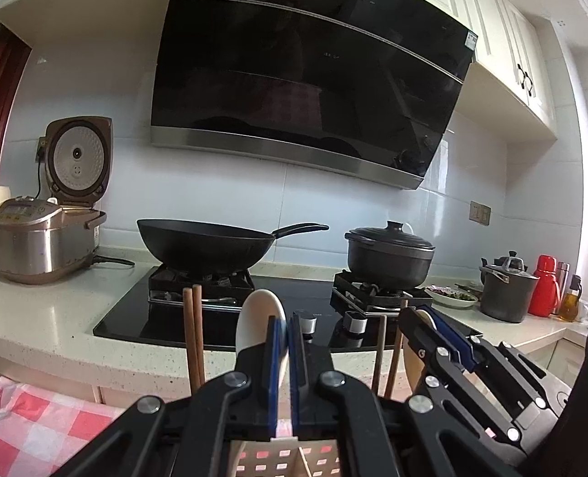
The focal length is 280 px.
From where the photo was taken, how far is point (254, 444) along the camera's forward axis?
158 millimetres

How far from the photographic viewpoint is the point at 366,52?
63.5 cm

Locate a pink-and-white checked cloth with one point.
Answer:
(27, 433)

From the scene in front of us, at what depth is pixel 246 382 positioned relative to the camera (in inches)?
2.99

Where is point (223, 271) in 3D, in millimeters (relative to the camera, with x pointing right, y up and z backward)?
(-138, -65, -541)

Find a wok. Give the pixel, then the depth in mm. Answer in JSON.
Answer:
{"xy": [208, 242], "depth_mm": 476}

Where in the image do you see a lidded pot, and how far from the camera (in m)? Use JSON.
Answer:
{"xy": [390, 252], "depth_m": 0.610}

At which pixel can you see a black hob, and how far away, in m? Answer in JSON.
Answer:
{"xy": [135, 315], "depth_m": 0.414}

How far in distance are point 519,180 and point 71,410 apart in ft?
5.997

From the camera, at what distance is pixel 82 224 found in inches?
21.26

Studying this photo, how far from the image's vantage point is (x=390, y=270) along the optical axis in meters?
0.619

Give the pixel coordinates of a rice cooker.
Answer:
(40,242)

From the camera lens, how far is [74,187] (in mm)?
653

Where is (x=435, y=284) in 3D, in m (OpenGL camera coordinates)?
(0.581, -0.180, -1.033)

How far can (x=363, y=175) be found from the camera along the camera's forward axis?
885mm

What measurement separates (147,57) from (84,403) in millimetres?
997

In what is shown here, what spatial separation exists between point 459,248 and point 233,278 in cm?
106.9

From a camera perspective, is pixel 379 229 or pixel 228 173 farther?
pixel 228 173

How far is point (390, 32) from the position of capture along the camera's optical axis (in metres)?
0.598

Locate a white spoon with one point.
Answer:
(260, 320)

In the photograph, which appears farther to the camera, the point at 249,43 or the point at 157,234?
the point at 249,43

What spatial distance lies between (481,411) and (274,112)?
774mm

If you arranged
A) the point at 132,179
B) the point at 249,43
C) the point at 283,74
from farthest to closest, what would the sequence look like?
the point at 132,179, the point at 283,74, the point at 249,43
